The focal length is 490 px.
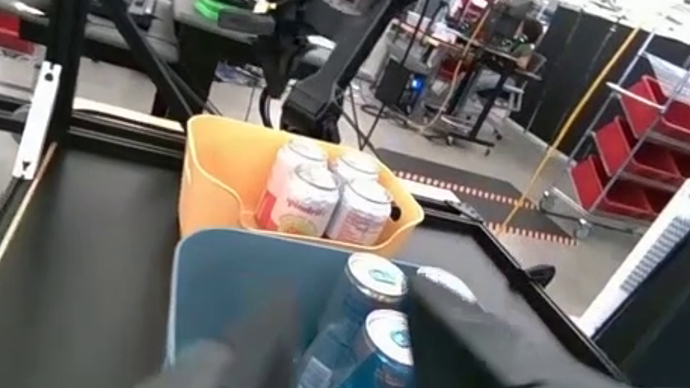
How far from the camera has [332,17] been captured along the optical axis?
1.854 feet

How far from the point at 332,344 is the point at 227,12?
14.18 inches

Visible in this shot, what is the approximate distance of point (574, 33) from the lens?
530.6cm

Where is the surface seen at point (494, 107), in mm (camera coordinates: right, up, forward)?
(1632, 945, 5630)

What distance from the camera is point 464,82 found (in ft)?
16.72

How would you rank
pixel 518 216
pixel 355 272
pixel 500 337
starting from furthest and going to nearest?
pixel 518 216, pixel 355 272, pixel 500 337

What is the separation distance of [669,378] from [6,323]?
1.68 meters

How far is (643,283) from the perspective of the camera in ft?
6.46

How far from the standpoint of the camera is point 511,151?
5.51 m

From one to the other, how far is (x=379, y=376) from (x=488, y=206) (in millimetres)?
3717

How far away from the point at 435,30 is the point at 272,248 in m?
5.23

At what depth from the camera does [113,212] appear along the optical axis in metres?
0.55

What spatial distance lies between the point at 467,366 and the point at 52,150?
0.67 m

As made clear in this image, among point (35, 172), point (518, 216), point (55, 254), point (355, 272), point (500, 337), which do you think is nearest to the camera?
point (500, 337)

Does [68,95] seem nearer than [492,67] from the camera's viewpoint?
Yes

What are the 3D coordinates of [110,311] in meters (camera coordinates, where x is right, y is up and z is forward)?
(-0.214, -0.108, 0.426)

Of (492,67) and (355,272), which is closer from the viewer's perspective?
(355,272)

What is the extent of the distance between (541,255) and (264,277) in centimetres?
332.6

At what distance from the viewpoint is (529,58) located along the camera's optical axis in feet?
16.18

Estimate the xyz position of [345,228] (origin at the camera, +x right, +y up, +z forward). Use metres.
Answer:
(-0.001, -0.039, 0.551)

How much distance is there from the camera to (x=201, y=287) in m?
0.39

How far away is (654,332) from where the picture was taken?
4.684ft

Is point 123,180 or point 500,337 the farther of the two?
point 123,180
